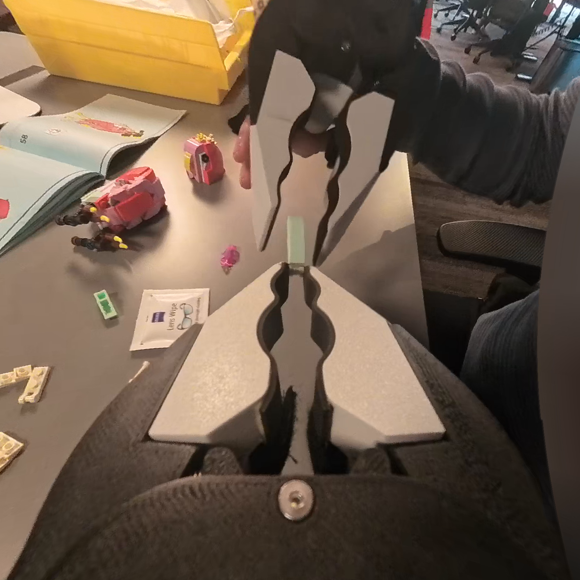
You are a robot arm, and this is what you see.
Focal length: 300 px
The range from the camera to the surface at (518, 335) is 0.254 meters.
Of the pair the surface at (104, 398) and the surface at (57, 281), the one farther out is the surface at (57, 281).
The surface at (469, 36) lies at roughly 4.148 meters from the camera.
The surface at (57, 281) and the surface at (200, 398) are 0.233 meters apart.
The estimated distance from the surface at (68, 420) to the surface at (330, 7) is 0.271 meters.
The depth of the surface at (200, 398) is 0.072 meters.
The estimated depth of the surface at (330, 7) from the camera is 0.158 meters.
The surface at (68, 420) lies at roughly 0.178 meters from the camera.
